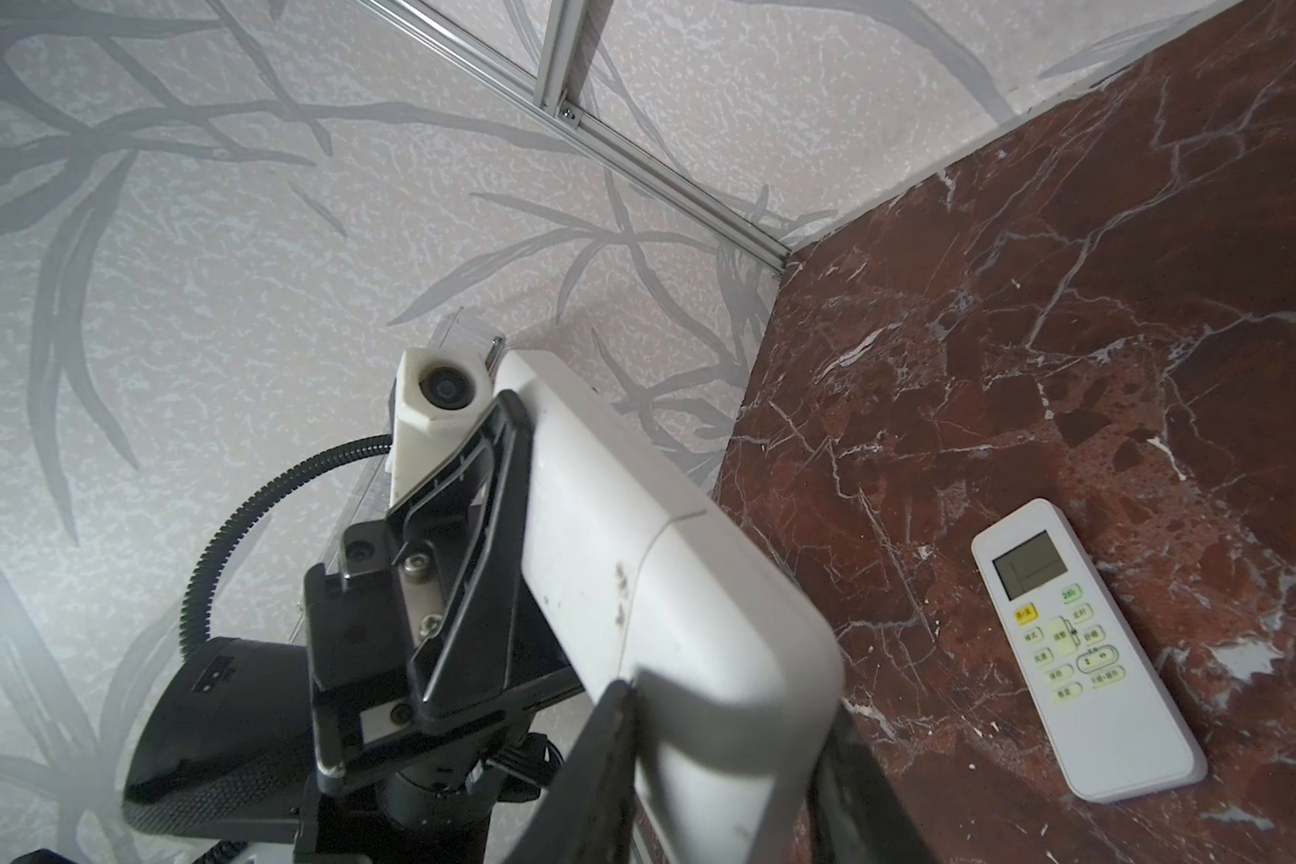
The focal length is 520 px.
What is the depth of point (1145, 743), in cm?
22.1
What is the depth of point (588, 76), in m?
0.65
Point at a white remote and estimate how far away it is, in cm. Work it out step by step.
Location: (1126, 751)
Opposite edges: (1029, 689), (1131, 632)
Size in the image = √((1131 - 1029)² + (689 - 632)²) = 117 px
Real size ≈ 5.5 cm
Depth = focal length × real size / size in the image = 520 × 5.5 / 117 = 24.4 cm
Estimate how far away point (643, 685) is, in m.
0.09
